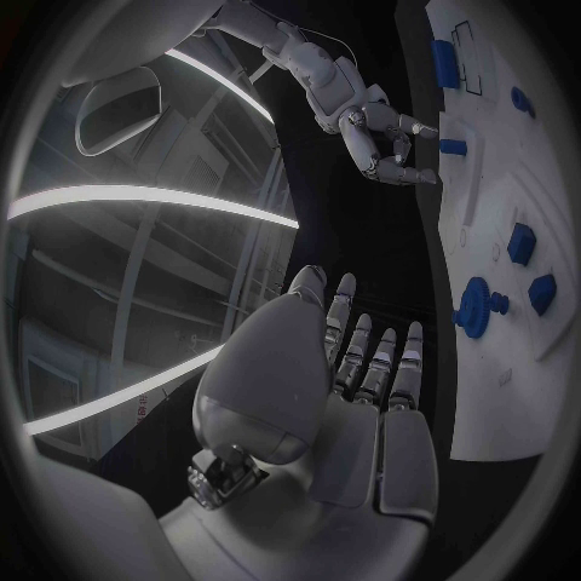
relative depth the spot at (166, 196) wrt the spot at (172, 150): -0.44 metres
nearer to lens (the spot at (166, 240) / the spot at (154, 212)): the spot at (154, 212)
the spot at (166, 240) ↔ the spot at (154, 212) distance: 0.34 metres
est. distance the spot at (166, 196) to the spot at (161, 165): 0.95 metres
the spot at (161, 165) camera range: 1.49 metres
